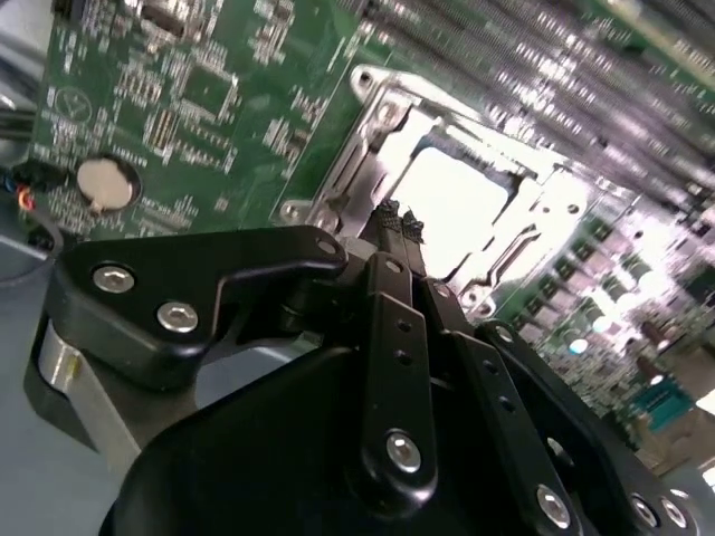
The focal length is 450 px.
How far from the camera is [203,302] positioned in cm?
7.7

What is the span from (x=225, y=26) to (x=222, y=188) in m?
0.056

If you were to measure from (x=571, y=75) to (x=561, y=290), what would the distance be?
0.277 feet

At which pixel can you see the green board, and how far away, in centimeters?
(202, 91), 15.2 centimeters

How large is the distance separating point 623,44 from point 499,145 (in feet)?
0.158

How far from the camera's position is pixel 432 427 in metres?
0.069

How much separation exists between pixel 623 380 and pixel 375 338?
0.192 metres

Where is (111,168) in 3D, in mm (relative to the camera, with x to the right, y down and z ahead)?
(-89, -36, 160)

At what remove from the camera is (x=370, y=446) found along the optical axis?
0.199ft

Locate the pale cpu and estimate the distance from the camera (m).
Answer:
(453, 206), 0.164 m

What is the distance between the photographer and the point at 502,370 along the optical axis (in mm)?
94

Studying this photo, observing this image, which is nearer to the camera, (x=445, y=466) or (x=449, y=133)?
(x=445, y=466)

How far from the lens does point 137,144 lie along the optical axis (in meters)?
0.161

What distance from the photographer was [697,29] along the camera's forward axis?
0.137m

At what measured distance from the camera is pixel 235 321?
0.312ft

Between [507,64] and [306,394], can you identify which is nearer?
[306,394]

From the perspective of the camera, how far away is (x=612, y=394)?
0.224m

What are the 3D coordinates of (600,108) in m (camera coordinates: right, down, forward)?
(0.084, -0.054, 0.151)

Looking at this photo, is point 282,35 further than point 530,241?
No

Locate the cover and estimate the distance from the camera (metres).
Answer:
[369, 146], 0.156 metres
